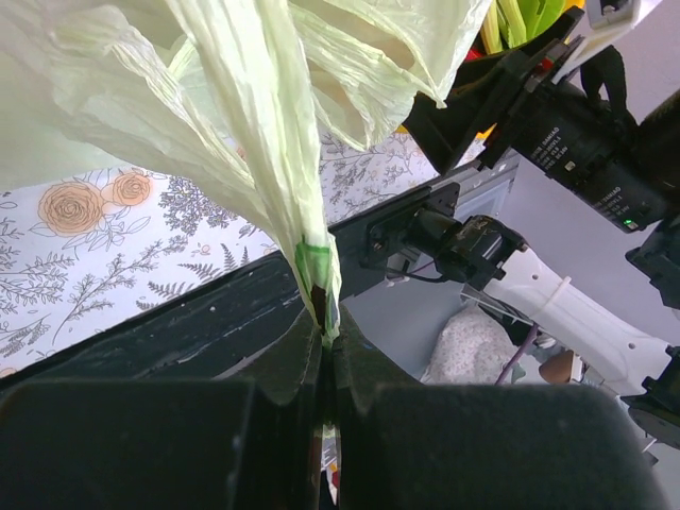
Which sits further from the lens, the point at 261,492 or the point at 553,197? the point at 553,197
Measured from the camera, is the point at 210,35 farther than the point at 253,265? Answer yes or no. no
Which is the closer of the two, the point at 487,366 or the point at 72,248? the point at 72,248
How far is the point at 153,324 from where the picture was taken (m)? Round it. approx. 0.38 meters
